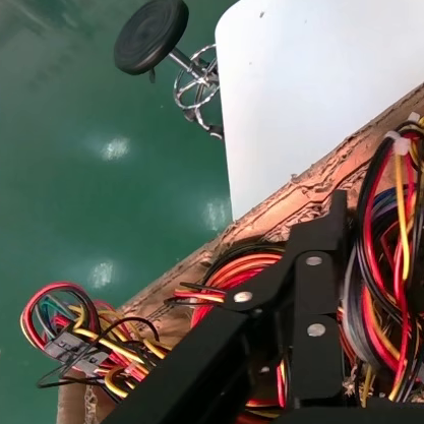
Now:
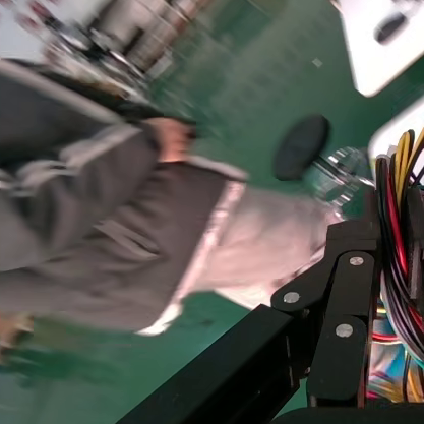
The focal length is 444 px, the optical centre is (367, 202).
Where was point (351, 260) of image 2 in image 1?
on the gripper
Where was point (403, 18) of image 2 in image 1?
out of view
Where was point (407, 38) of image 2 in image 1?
out of view
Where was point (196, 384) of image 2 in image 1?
on the gripper
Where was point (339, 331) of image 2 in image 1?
on the gripper
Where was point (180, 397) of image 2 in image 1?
on the gripper
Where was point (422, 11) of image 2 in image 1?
out of view
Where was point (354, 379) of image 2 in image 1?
on the gripper
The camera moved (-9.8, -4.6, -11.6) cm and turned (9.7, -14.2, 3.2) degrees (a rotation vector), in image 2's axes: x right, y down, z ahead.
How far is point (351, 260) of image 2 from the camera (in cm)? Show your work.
Match in image 1: it moves with the camera, so can't triangulate
Depth by eye ≈ 12.4 cm
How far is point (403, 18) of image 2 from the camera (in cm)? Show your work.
Match in image 1: out of view, so can't triangulate
Depth by eye ≈ 134.2 cm
